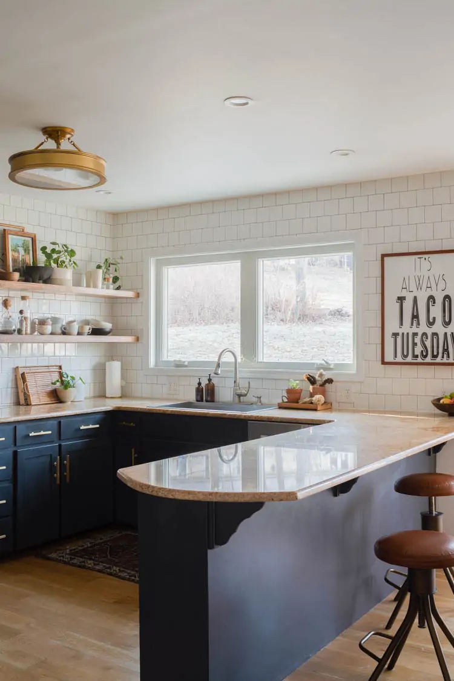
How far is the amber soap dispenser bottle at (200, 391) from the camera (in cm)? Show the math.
Edges: (199, 378), (199, 402)
Physical size ≈ 19.3 cm
Size in the image = 402 - 378 = 24 px
Focal length ≈ 680 px
Depth = focal length * physical size / size in the image = 680 * 19.3 / 24 = 546.8 cm
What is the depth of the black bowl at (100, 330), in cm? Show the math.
Edges: (91, 330), (111, 331)
Physical size ≈ 17.2 cm
Size in the image = sqrt((111 - 91)^2 + (331 - 330)^2) = 20 px
Depth = focal length * physical size / size in the image = 680 * 17.2 / 20 = 584.8 cm
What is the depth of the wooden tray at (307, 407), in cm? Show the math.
Edges: (277, 406), (331, 406)
Physical size ≈ 38.7 cm
Size in the image = 331 - 277 = 54 px
Depth = focal length * physical size / size in the image = 680 * 38.7 / 54 = 487.3 cm
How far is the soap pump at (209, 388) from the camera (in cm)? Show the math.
Edges: (209, 373), (209, 402)
Physical size ≈ 23.3 cm
Size in the image = 402 - 373 = 29 px
Depth = focal length * physical size / size in the image = 680 * 23.3 / 29 = 546.3 cm
